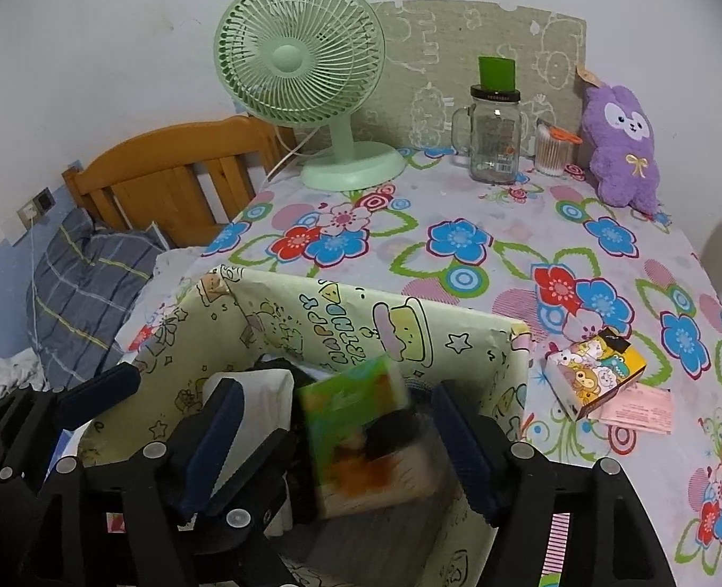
- closer one (the cloth near (500, 255), the surface at (537, 442)): the surface at (537, 442)
- the surface at (525, 183) vs the small cartoon pack near (595, 369) nearer: the small cartoon pack near (595, 369)
- the surface at (550, 74) depth from viewpoint: 15.4 inches
- the surface at (379, 549) z-depth: 5.8 inches
